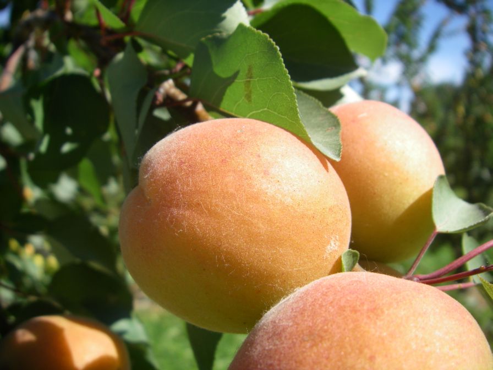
Query: For this photo, is the apricot at (231, 221) or the green leaf at (126, 94) closer to the camera?
[a] the green leaf
[b] the apricot
Result: b
Query: What's the distance from my viewpoint to the brown twig at (180, 100)?
[a] 97.3 cm
[b] 20.3 cm
[c] 9.3 cm
[d] 44.4 cm
Result: b
Query: What's the range from the camera to the spot at pixel (170, 92)?
[a] 20.5 cm
[b] 30.0 cm
Result: a
Query: Which is nearer to us in this shot, the apricot stem at (421, 254) or the spot at pixel (154, 20)?
[a] the apricot stem at (421, 254)
[b] the spot at pixel (154, 20)
Result: a
Query: Camera distance of the spot at pixel (308, 254)?
[a] 8.0 cm
[b] 15.8 cm
Result: b
Query: Tell me how far into the scene the spot at pixel (32, 300) sits, measured from the camera.
[a] 40.8 cm
[b] 62.6 cm
[c] 17.4 cm
[d] 26.7 cm
Result: d
